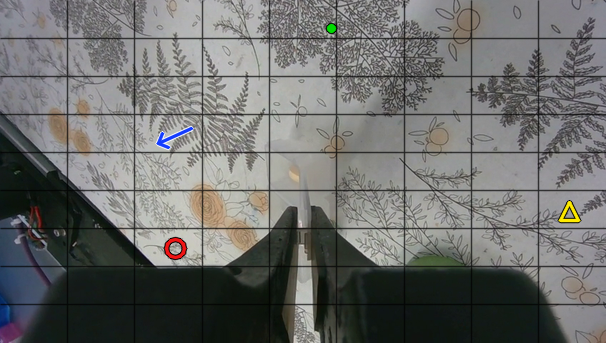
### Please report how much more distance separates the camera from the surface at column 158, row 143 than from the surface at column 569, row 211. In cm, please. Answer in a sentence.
Relative to the camera, the surface at column 158, row 143 is deeper than the surface at column 569, row 211 by 12.0 cm.

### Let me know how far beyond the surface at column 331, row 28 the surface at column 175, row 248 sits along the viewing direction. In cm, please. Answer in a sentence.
How much farther the surface at column 175, row 248 is than the surface at column 331, row 28 from the camera: 11.9 cm.

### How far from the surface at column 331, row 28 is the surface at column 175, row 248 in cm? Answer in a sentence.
The segment joining the surface at column 175, row 248 and the surface at column 331, row 28 has a length of 24.6 cm.

